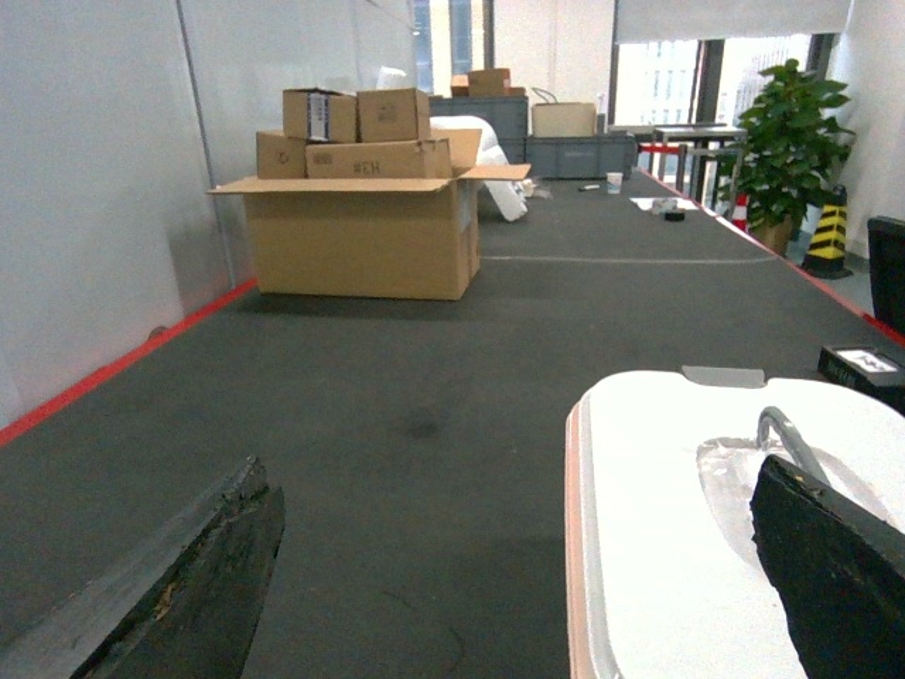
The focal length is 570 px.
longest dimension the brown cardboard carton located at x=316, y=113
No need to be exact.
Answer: 14 centimeters
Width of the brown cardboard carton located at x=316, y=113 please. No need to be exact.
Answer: 9 centimeters
